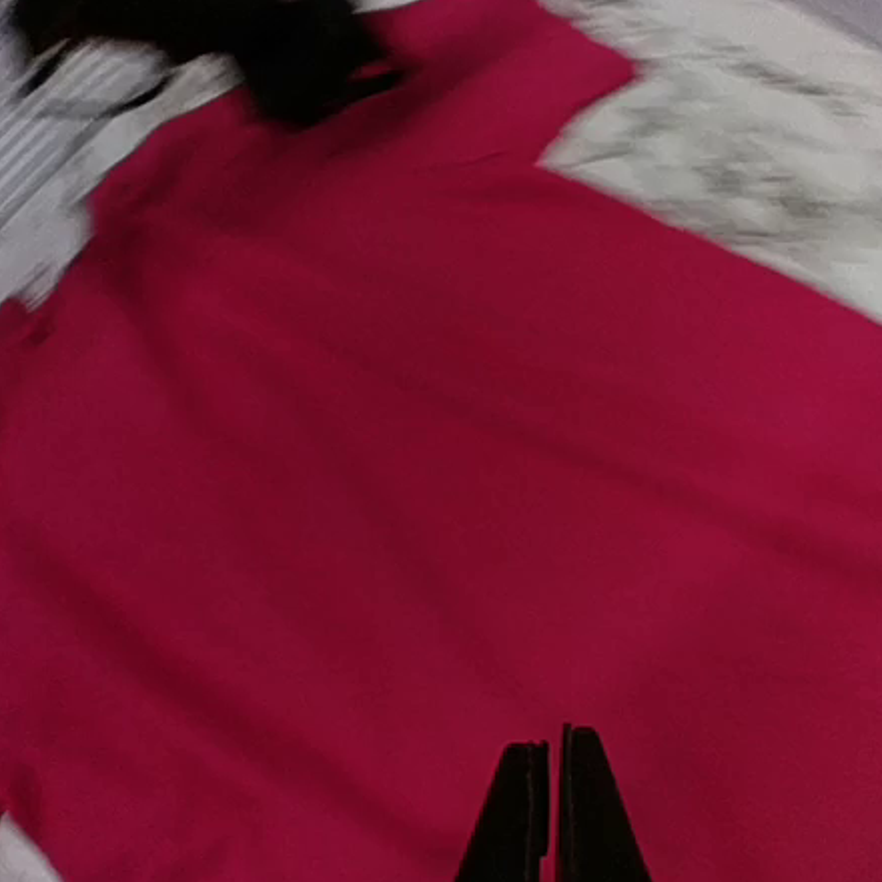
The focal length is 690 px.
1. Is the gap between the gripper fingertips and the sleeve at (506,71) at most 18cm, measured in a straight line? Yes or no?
No.
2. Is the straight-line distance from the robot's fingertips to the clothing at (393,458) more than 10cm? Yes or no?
Yes.
